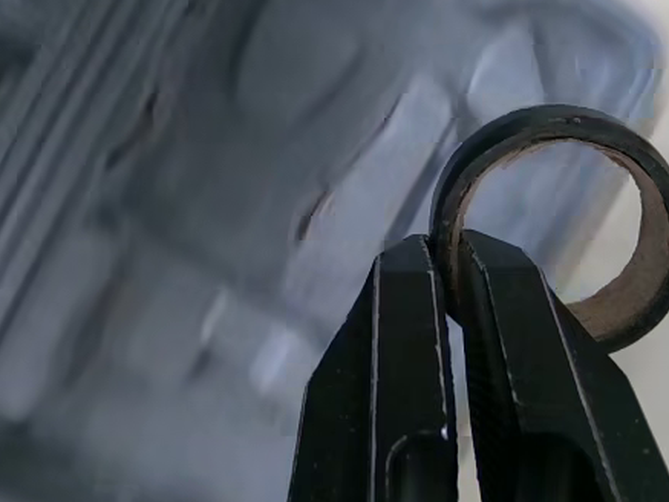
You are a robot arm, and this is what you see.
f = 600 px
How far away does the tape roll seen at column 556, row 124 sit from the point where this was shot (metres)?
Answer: around 0.079 m
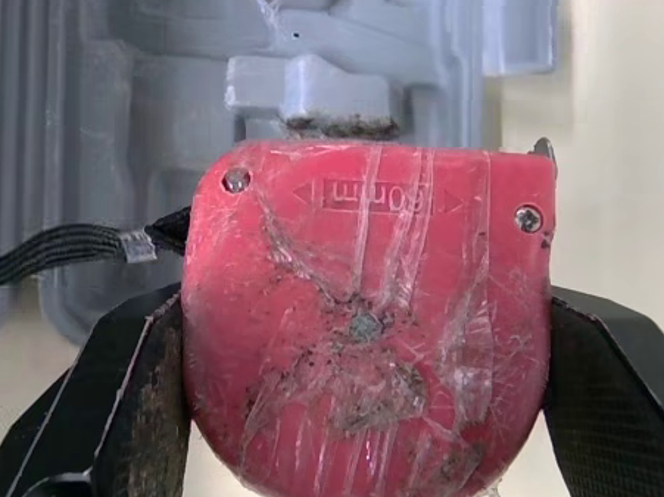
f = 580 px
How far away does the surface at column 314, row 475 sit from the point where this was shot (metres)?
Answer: around 0.079 m
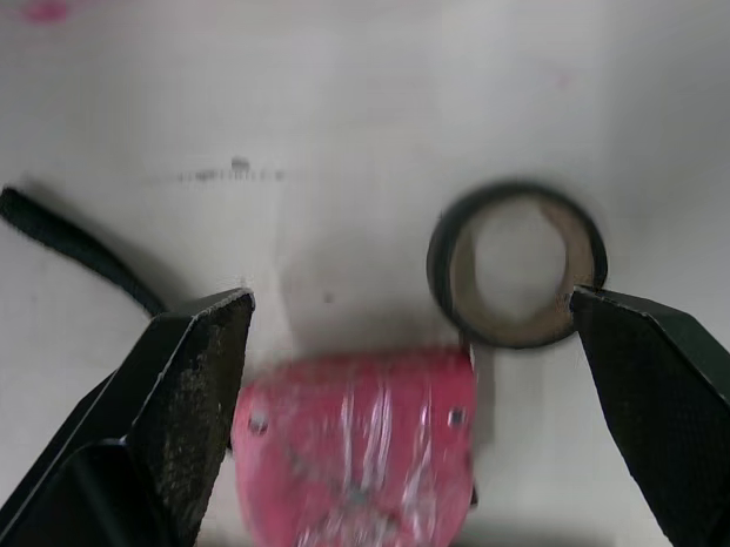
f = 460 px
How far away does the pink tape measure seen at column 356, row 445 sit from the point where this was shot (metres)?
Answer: around 0.106 m
